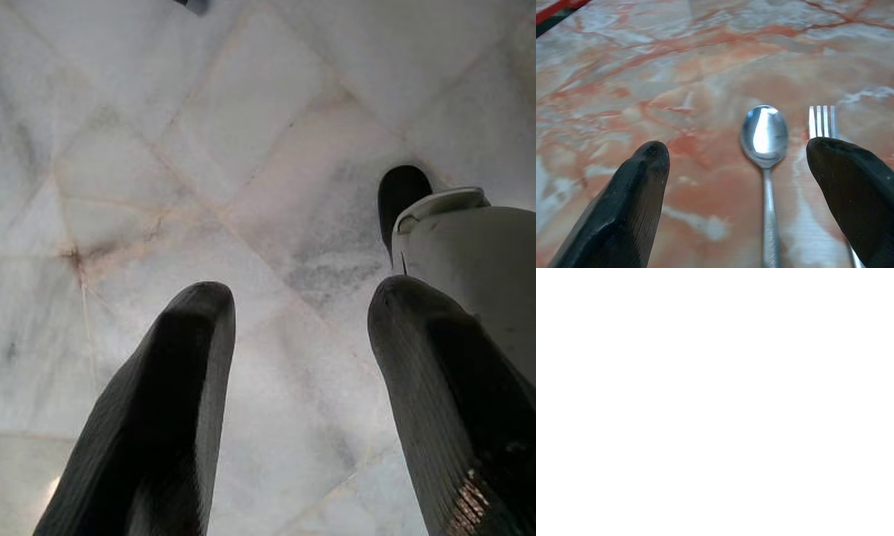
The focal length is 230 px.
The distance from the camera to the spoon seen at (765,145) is 18.0 centimetres.
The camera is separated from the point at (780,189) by 16.7 centimetres.
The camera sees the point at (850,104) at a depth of 22.5 centimetres.
